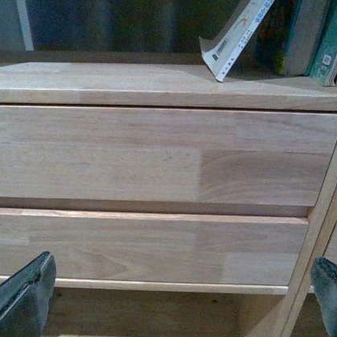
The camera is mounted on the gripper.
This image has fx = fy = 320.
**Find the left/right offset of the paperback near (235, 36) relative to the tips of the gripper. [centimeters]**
right: 9.7 centimeters

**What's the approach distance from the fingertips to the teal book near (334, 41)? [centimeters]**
35.7 centimeters

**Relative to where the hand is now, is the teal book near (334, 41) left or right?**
right

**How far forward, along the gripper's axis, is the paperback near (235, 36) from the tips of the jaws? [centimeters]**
38.4 centimeters

